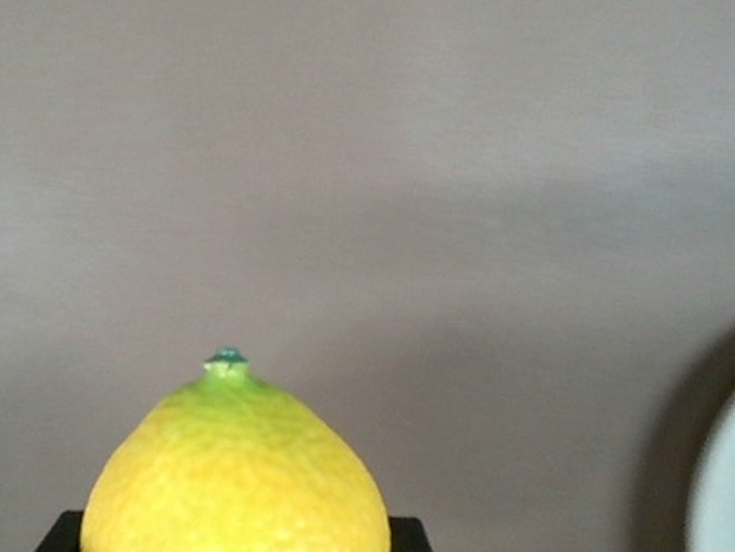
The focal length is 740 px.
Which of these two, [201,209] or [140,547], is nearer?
[140,547]

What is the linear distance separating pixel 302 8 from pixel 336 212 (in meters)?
0.080

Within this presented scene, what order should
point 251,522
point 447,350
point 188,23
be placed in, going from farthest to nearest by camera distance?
point 447,350 > point 188,23 > point 251,522

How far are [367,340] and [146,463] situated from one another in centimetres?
17.9

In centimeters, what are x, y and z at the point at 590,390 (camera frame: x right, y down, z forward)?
(9.0, 4.7, 31.3)

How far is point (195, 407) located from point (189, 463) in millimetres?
11

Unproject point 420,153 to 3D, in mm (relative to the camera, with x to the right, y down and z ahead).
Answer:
(20, -48, 297)

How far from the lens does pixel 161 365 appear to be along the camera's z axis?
283 mm

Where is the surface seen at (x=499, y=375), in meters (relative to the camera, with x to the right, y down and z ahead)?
(0.052, 0.040, 0.306)

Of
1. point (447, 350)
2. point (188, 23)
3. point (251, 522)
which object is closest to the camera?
point (251, 522)

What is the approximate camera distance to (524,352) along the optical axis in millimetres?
308

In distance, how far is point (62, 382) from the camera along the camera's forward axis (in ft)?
0.908

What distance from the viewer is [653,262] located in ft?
1.034

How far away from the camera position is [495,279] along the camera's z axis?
0.999ft

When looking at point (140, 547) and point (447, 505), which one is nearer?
point (140, 547)

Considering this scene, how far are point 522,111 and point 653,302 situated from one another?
0.095 metres

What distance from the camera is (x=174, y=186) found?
0.922ft

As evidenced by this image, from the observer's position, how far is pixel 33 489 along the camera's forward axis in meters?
0.276

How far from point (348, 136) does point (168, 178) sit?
0.236 feet

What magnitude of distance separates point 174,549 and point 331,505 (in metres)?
0.027

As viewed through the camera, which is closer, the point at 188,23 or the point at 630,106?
the point at 188,23

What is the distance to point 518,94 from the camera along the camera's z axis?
0.303 m

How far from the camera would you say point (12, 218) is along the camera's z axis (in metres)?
0.271
